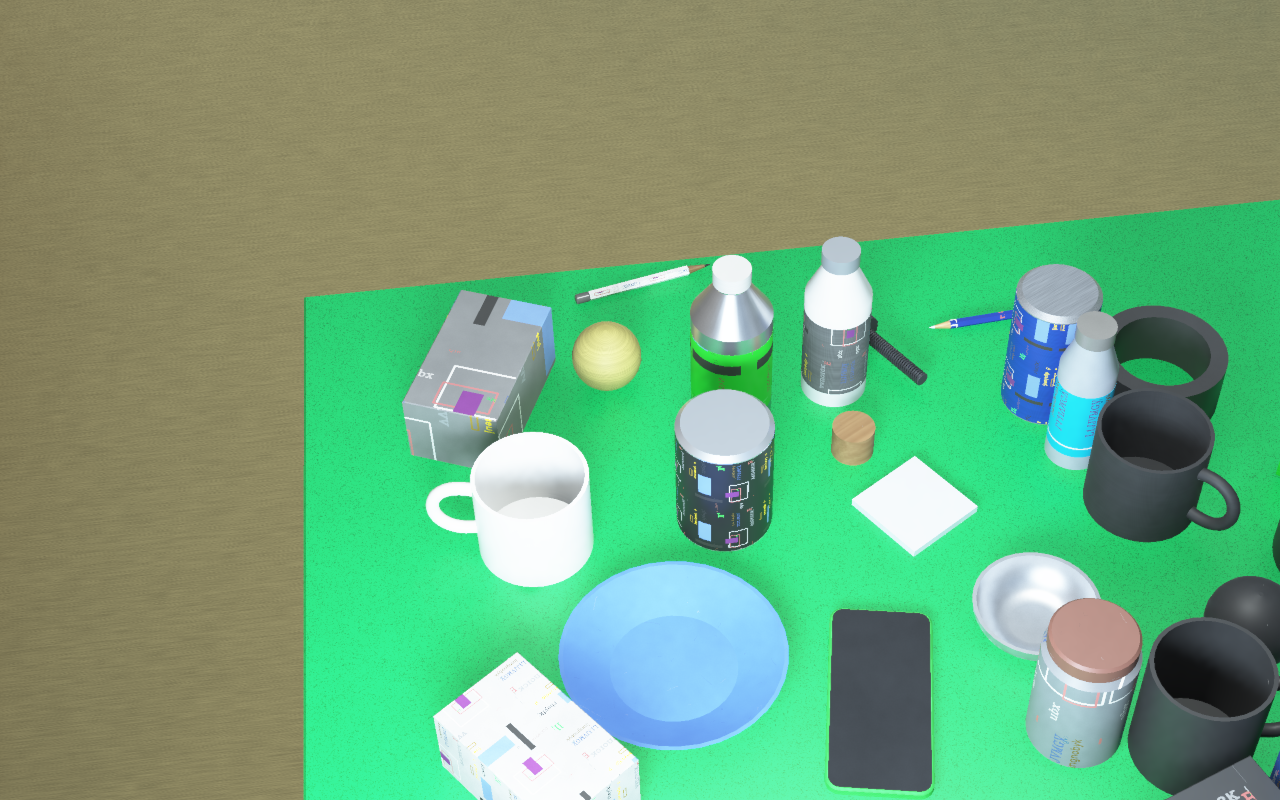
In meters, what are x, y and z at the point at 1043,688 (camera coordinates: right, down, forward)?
(0.271, 0.194, 1.329)

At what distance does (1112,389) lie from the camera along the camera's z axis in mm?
1498

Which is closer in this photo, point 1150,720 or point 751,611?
point 1150,720

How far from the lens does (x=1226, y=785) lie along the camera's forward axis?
4.149ft

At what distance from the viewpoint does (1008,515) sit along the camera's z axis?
1.525 m

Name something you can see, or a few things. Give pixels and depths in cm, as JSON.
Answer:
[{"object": "jar", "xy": [1084, 682], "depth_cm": 129.7}, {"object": "tile", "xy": [914, 506], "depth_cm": 152.6}]

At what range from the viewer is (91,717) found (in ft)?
7.088

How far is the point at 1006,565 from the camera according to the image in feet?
4.799

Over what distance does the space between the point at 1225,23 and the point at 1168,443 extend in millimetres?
1602

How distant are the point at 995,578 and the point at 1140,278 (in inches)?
14.75

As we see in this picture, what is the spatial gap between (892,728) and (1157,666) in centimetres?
18.7

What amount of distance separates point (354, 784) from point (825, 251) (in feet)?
1.740

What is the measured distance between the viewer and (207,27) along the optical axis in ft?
9.884

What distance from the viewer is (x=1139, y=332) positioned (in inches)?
63.41

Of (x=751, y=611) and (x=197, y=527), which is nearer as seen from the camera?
(x=751, y=611)

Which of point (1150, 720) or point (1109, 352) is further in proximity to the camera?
point (1109, 352)

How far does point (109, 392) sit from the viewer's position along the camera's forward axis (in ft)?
8.184

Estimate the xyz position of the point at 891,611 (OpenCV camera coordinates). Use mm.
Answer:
(185, 156, 1456)
